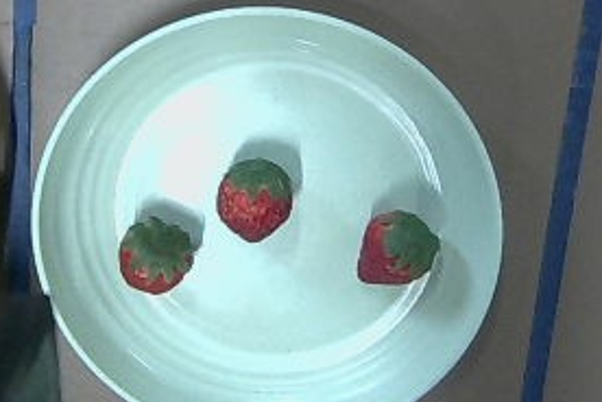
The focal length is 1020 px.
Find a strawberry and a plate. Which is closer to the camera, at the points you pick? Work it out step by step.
Strawberry: pixel (254, 191), depth ≈ 41.3 cm
Plate: pixel (273, 348), depth ≈ 45.9 cm
Compare the depths: 41.3 < 45.9
Closer: strawberry
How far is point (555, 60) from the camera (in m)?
0.426
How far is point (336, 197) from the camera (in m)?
0.440
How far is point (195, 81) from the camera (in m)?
0.424
